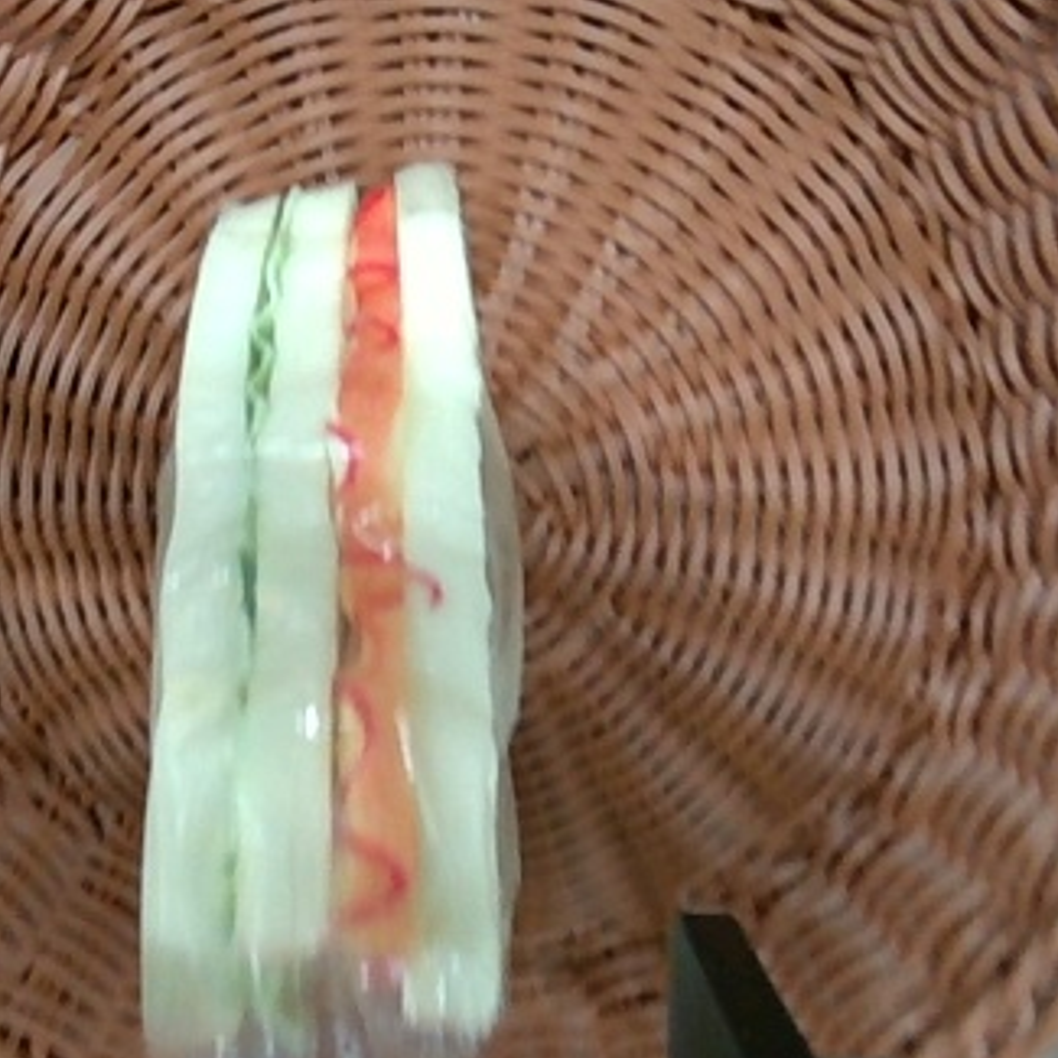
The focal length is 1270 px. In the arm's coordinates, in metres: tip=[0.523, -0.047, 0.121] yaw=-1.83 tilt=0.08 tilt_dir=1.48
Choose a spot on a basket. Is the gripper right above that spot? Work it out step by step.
Basket: at (896, 268)
Spot straight below the gripper: (308, 932)
Error right in the image: about 0.102 m
Error up in the image: about 0.085 m
Image right, in the arm's axes = (cos(yaw), sin(yaw)) = (cos(-1.83), sin(-1.83)) = (-0.256, -0.967)
Image up, in the arm's axes = (-sin(yaw), cos(yaw)) = (0.967, -0.256)
Move = error right * image right + error up * image up = 0.102 * (-0.256, -0.967) + 0.085 * (0.967, -0.256) = (0.056, -0.120) m
Goal = tip + move = (0.523, -0.047) + (0.056, -0.120) = (0.579, -0.167) m
Length of the move = sqrt(0.056^2 + (-0.120)^2) = 0.132 m
Lined up (within 0.02 m)? 0.132 >= 0.02, so no
